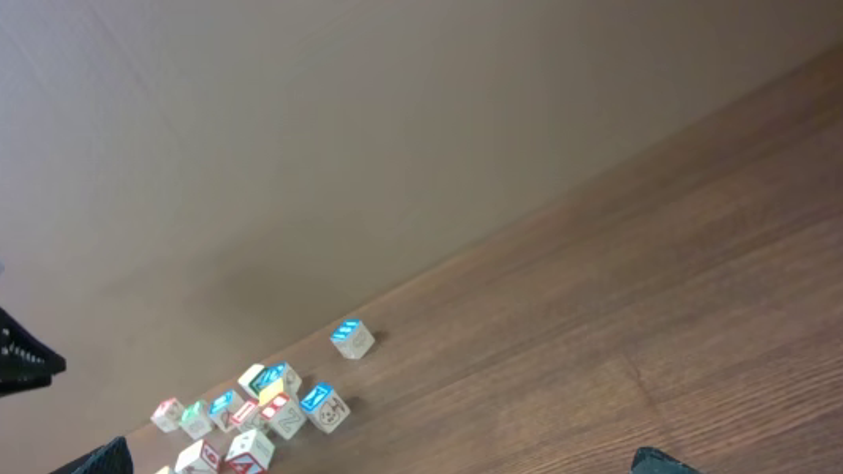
Suppose two copies of the cream cube at 249,457 slid sideways at the same speed in opposite directions. Which way, right or left, is the one that exits the photo first going?
(A) left (B) right
(A) left
Are both of these false from the camera's view: 'the whitish animal cube at 323,403 is left of the gripper' and 'the gripper is right of the whitish animal cube at 323,403'?
(A) yes (B) no
(B) no
